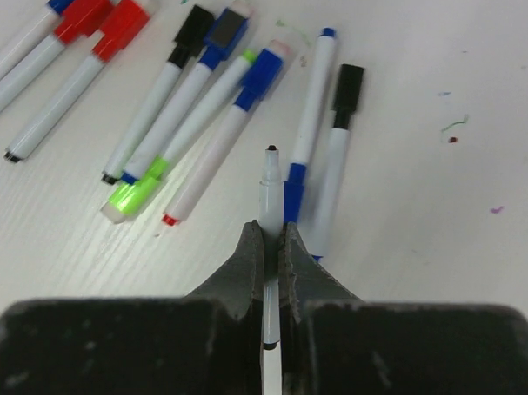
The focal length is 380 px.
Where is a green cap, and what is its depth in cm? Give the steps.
Location: (129, 197)
Endpoints: (119, 209), (163, 159)
Size in pixels = √((163 − 119)² + (209 − 159)²) = 67 px
Actual size ≈ 3.4 cm
Distance = focal length × actual size ÷ size in pixels = 380 × 3.4 ÷ 67 = 19.3 cm
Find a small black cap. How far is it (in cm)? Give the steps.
Location: (351, 73)
Endpoints: (341, 126), (353, 65)
Size in pixels = √((353 − 341)² + (126 − 65)²) = 62 px
Actual size ≈ 3.2 cm
Distance = focal length × actual size ÷ size in pixels = 380 × 3.2 ÷ 62 = 19.6 cm
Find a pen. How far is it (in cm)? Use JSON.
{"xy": [123, 23], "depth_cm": 19.2}
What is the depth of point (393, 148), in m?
0.202
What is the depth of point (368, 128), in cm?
20.2
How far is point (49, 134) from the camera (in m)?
0.203
